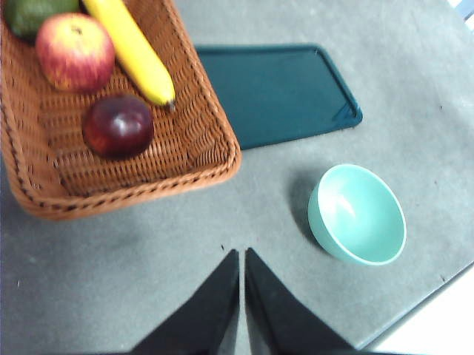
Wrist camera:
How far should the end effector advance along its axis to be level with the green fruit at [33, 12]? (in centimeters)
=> 25.0
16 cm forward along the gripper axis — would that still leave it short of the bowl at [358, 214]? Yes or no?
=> Yes.
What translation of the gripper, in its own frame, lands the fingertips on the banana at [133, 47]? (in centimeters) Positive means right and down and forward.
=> (-11.6, -7.5, 27.7)
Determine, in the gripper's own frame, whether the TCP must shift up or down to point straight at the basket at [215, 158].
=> down
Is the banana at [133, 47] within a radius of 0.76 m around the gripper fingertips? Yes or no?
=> Yes.
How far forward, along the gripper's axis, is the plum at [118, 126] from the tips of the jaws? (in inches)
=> 7.3
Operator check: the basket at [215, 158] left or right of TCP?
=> left
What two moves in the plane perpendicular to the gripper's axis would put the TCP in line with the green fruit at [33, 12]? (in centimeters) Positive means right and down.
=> (-20.0, -10.7)
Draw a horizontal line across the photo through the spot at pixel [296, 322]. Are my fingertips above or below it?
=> Above.
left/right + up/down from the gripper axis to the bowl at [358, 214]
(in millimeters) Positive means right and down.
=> (152, 130)
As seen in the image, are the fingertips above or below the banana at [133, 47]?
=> Below.
